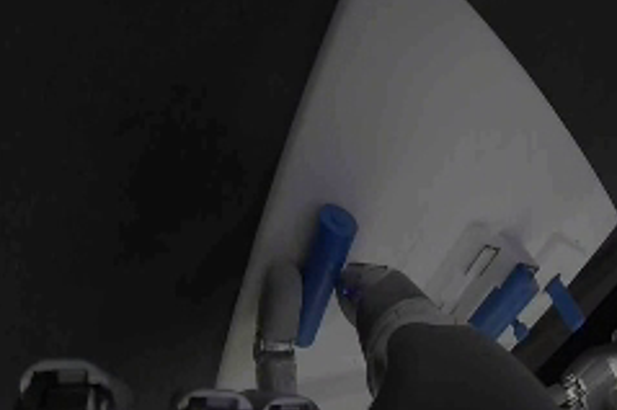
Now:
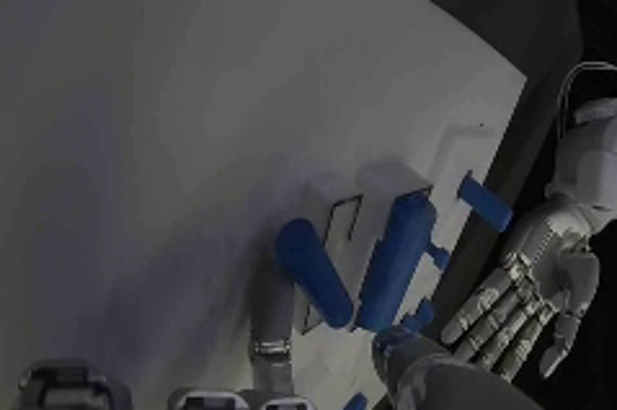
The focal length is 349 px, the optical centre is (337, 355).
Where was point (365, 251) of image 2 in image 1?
[483, 291]
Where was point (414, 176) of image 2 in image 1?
[527, 254]
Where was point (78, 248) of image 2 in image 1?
[357, 177]
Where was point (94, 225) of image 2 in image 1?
[371, 170]
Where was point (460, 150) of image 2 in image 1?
[558, 255]
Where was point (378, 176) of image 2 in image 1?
[506, 241]
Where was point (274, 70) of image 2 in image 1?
[485, 142]
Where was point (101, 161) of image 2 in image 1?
[395, 137]
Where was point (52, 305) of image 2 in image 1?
[325, 200]
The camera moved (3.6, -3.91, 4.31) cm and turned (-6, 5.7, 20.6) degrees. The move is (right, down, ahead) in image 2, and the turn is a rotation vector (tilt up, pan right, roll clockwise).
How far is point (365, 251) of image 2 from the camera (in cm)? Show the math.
In image 1: (483, 291)
Lens distortion: too large to triangulate
Estimated depth ~ 16.1 cm
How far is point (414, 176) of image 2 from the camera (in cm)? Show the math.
In image 1: (527, 254)
Lens distortion: too large to triangulate
Estimated depth ~ 16.6 cm
